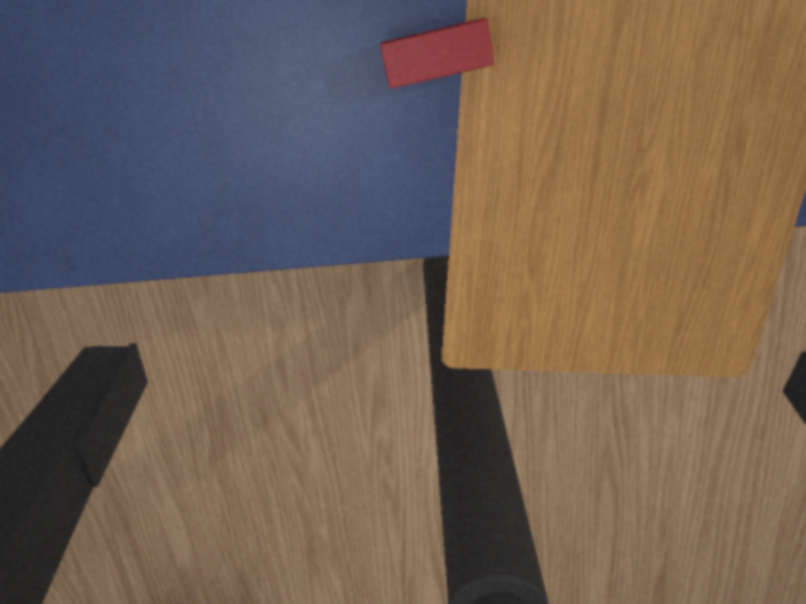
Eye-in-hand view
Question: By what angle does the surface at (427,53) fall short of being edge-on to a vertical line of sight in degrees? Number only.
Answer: 90

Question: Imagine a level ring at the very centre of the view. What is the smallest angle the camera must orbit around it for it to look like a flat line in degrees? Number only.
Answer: 65

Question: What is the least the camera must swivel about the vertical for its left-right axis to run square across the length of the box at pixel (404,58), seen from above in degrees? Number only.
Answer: 78

